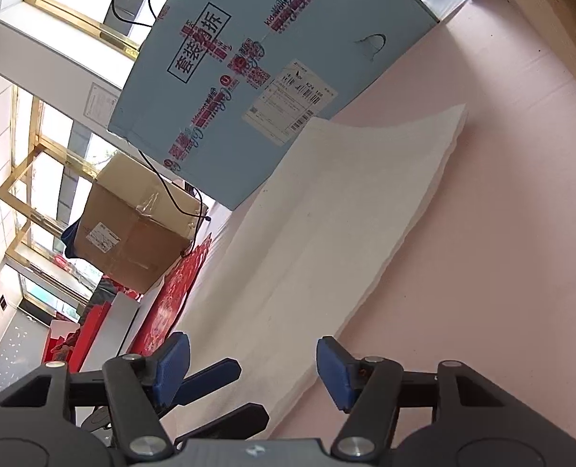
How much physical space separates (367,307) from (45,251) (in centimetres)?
523.7

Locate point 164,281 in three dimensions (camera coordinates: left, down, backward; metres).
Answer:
(0.282, 0.109, -0.770)

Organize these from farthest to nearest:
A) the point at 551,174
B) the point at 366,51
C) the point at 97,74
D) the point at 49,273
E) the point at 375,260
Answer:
the point at 49,273, the point at 97,74, the point at 366,51, the point at 375,260, the point at 551,174

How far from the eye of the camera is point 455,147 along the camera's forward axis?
21.5cm

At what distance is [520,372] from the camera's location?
105 millimetres

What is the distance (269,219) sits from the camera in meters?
0.386

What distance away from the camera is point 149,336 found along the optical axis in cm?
61.8

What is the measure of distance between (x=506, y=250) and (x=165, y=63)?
482 mm

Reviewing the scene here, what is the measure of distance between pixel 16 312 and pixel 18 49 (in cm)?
501.0

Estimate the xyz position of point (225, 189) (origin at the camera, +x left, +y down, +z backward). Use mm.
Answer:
(107, -76, -607)

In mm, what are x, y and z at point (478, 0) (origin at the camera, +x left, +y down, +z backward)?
(-216, -258, -286)

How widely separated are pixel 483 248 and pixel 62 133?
12.181 ft

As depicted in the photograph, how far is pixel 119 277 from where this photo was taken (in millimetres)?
1022

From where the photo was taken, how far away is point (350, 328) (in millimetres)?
205

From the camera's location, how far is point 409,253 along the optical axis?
200 millimetres

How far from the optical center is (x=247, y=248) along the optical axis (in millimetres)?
382

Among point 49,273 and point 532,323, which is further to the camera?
point 49,273

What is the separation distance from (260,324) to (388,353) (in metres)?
0.156

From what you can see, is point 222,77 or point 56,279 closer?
point 222,77

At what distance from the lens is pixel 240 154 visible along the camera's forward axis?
54.9 centimetres

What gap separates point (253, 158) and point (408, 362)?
44.7cm

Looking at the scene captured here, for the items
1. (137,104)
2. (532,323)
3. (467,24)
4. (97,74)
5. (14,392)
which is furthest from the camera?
(97,74)

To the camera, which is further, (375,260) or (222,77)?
(222,77)
